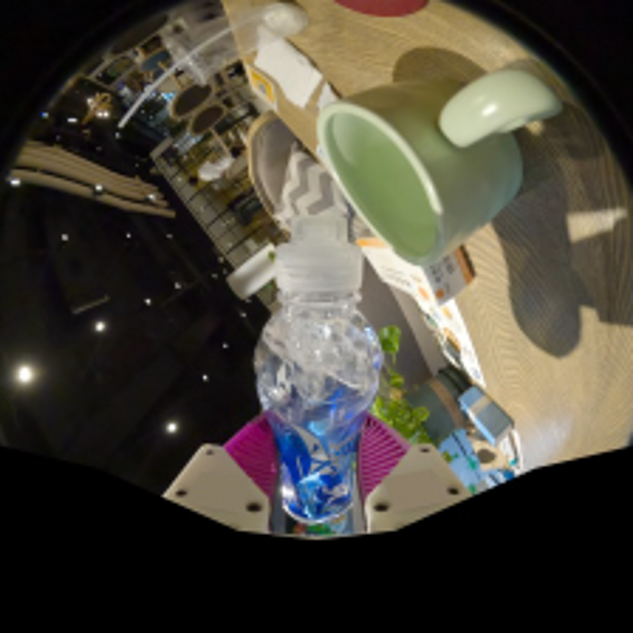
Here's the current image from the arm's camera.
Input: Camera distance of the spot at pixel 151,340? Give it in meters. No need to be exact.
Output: Close to 2.9 m.
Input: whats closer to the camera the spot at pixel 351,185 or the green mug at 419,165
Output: The green mug at 419,165, it seems.
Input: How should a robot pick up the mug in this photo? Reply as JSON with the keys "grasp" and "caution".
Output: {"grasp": "hold it by the handle or around the body", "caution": "keep it upright and avoid knocking the rim"}
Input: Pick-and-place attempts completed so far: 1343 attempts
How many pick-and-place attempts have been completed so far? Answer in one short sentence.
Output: So far, 1343 attempts have been completed.
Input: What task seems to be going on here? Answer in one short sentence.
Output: The gripper is holding a clear plastic bottle, probably to move it or set it down.
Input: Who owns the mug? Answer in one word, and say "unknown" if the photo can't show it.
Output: Unknown
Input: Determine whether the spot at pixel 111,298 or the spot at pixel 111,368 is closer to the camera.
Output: It's the spot at pixel 111,368.
